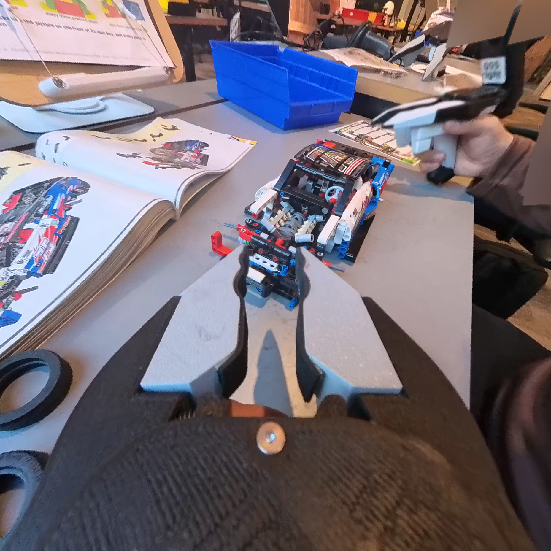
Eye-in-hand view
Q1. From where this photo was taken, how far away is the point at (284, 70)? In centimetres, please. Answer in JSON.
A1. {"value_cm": 42.6}

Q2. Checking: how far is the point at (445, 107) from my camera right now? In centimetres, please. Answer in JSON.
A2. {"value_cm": 31.1}

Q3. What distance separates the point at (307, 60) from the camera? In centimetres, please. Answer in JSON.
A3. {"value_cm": 59.6}

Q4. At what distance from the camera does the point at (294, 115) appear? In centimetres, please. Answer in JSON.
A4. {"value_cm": 47.9}

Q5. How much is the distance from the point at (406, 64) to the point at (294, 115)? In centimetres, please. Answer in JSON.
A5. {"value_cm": 55.0}

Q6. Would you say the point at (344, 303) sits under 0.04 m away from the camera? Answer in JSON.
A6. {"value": false}

